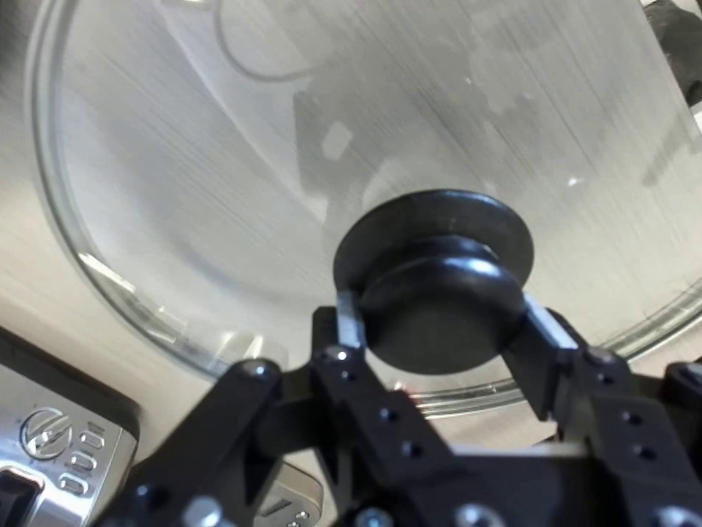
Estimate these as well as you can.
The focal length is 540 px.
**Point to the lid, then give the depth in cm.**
(414, 211), 16 cm

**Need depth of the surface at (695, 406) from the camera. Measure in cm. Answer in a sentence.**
I'd estimate 12 cm.

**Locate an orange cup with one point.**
I can't answer that: there isn't an orange cup in the photo.

